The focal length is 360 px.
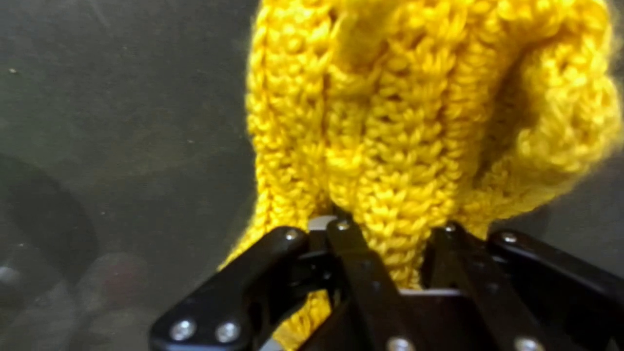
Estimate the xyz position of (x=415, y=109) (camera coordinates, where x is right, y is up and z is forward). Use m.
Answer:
(0.031, 0.021, 0.111)

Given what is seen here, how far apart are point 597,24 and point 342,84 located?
0.241 feet

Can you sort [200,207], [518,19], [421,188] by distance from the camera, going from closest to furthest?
[518,19] → [421,188] → [200,207]

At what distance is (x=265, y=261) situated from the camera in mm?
105

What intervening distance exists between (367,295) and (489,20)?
8.3 centimetres

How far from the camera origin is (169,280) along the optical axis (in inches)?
7.63

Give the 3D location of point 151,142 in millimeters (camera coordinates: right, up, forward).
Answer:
(-73, 15, 162)

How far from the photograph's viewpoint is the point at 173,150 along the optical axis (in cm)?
16.4

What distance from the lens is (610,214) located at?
7.74 inches

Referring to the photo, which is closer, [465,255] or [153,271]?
[465,255]

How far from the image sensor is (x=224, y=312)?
0.282ft

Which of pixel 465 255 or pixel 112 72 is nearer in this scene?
pixel 465 255

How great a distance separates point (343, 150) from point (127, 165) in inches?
4.16

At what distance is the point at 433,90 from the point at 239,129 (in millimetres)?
89

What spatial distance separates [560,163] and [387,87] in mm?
58

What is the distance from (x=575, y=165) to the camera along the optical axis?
0.109 metres

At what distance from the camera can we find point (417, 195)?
12.2 cm

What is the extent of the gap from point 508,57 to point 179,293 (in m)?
0.190

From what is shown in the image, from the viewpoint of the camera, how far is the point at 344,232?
0.404ft

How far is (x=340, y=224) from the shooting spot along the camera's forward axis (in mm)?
127

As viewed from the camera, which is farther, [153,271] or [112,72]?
[153,271]

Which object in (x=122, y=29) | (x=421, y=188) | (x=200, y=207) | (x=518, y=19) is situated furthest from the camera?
(x=200, y=207)

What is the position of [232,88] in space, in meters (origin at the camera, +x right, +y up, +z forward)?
(-0.035, 0.038, 0.155)
